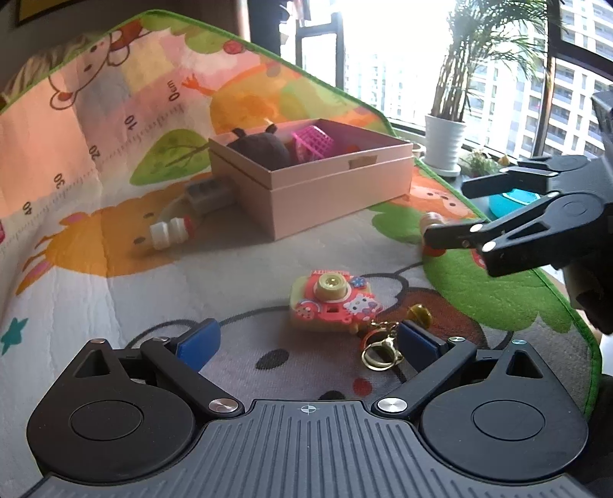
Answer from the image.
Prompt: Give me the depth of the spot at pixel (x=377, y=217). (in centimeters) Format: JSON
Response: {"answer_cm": 29.7}

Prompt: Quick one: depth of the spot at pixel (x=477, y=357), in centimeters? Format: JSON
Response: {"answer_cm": 7.9}

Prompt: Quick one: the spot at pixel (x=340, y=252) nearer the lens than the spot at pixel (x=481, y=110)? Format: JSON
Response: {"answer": true}

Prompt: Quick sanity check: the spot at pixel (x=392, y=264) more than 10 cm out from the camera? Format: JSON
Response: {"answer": true}

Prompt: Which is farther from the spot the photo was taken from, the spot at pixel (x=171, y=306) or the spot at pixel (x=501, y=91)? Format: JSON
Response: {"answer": "spot at pixel (x=501, y=91)"}

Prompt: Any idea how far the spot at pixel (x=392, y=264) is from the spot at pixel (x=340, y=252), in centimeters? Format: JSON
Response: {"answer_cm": 4.6}

